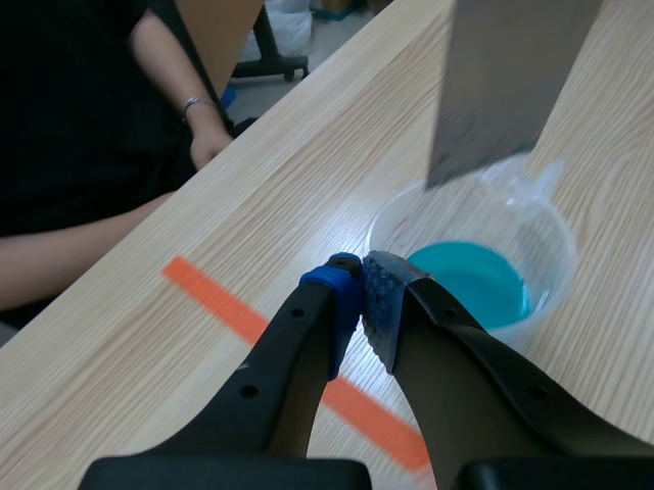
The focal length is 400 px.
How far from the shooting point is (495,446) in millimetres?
69

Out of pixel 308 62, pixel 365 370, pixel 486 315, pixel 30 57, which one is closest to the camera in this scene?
pixel 486 315

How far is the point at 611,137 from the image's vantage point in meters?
0.322

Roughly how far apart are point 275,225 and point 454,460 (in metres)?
0.272

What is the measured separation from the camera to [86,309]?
1.060 ft

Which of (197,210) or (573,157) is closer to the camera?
(573,157)

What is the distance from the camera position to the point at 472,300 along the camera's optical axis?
0.774ft

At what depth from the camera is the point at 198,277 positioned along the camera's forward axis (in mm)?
320

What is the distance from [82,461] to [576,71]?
0.510m

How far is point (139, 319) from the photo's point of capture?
1.011 feet

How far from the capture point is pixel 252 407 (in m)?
0.063

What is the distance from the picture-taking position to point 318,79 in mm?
447

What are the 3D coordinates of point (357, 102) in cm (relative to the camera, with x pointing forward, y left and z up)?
(41.0, -2.8, 15.4)

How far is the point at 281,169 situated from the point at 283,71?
4.944ft

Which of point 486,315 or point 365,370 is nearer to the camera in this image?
point 486,315

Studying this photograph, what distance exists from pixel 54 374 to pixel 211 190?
0.634 ft

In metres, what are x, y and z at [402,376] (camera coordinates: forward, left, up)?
(0.106, -0.019, -0.032)

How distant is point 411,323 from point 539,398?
36 mm

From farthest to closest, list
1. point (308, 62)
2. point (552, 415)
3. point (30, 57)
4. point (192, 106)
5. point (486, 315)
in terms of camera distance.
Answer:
1. point (308, 62)
2. point (192, 106)
3. point (30, 57)
4. point (486, 315)
5. point (552, 415)

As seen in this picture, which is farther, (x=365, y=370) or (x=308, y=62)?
(x=308, y=62)

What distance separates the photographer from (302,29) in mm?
1910

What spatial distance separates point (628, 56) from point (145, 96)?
568 millimetres

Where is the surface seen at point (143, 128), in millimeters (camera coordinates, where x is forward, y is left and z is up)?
(532, 248, 167)
